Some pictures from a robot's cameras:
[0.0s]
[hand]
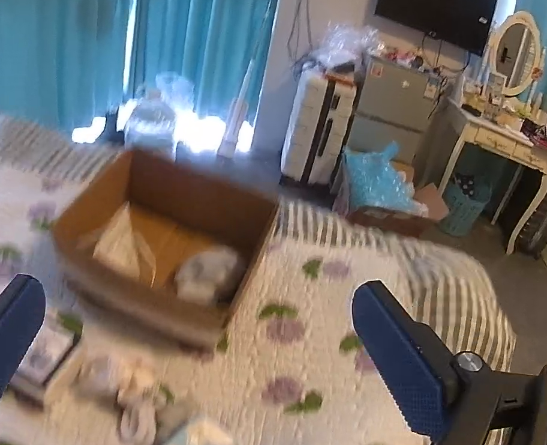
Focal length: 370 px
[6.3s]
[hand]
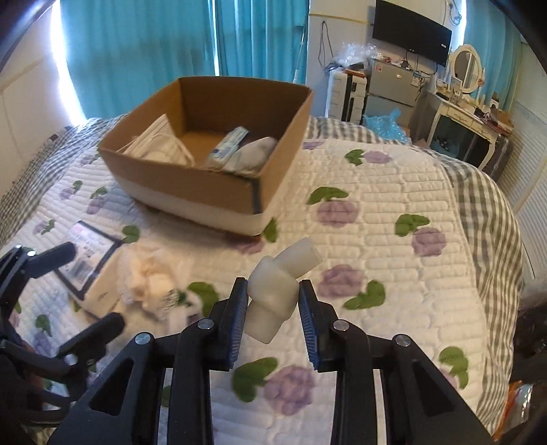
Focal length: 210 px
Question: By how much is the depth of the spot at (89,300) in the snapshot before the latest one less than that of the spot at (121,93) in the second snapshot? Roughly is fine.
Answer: 40 cm

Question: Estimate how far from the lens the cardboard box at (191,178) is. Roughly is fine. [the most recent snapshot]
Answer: roughly 16 cm

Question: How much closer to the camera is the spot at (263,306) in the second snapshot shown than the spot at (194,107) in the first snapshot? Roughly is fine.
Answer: 209 cm

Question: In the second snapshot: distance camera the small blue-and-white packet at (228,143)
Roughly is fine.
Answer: roughly 25 cm

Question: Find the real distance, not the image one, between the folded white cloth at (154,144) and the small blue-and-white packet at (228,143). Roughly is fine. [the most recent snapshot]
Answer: roughly 9 cm

